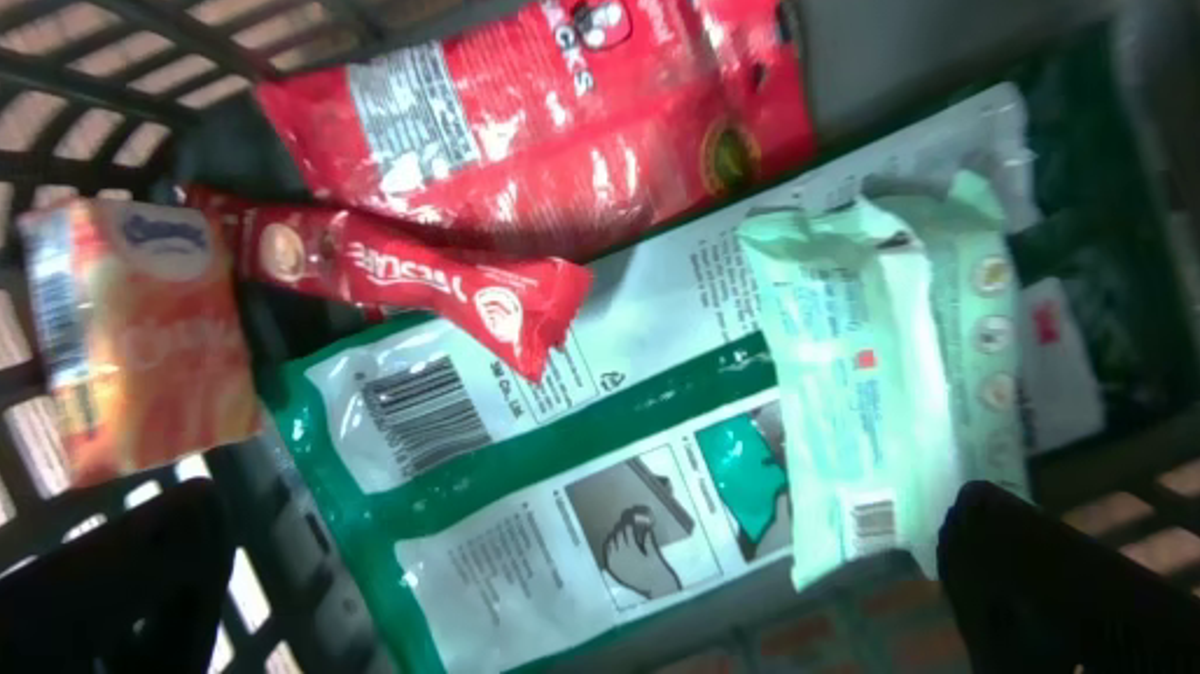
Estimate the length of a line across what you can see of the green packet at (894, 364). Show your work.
True size ≈ 12.1 cm
Endpoints: (868, 199), (927, 573)
Size in the image = √((927 − 868)² + (573 − 199)²) = 379 px
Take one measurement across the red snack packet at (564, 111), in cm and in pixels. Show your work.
True size ≈ 14.5 cm
Endpoints: (348, 205), (781, 17)
Size in the image = √((781 − 348)² + (205 − 17)²) = 472 px
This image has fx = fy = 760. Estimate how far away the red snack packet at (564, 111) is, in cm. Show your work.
Depth = focal length × true size ÷ size in the image = 760 × 14.5 ÷ 472 = 23.3 cm
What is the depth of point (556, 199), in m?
0.23
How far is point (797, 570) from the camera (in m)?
0.25
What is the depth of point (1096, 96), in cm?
24.3
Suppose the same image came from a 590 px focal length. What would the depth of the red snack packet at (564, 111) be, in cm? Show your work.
Depth = focal length × true size ÷ size in the image = 590 × 14.5 ÷ 472 = 18.1 cm
